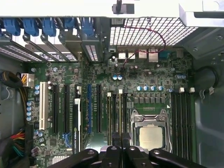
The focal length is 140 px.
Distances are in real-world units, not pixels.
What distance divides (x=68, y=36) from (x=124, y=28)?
0.07m

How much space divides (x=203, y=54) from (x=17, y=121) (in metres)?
0.32

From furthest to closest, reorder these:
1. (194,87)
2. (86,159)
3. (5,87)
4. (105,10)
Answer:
(194,87), (5,87), (105,10), (86,159)

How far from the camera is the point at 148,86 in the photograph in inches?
10.61

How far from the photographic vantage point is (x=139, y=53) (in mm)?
245

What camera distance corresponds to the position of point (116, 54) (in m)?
0.27

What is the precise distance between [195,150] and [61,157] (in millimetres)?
253

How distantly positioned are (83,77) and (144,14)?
0.12 m

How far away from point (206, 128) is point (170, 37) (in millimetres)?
172

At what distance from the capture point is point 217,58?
209 millimetres

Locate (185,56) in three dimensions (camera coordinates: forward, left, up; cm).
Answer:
(27.7, -14.9, 5.9)

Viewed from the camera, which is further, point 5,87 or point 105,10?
point 5,87

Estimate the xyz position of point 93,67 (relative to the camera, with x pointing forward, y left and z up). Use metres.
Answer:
(0.269, 0.035, 0.035)

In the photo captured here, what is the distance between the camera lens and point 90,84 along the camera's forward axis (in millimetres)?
261

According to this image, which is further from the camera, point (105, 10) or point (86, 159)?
point (105, 10)

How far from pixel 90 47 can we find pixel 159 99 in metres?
0.17

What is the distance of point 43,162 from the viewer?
0.26 m

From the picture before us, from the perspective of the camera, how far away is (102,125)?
262mm

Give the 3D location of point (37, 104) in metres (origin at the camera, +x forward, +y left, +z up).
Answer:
(0.259, 0.139, -0.035)

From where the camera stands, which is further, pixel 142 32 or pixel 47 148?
pixel 47 148

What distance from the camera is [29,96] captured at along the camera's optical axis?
26.0cm

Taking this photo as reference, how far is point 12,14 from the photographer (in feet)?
0.38

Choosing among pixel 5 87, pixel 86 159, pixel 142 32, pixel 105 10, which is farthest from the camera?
pixel 5 87
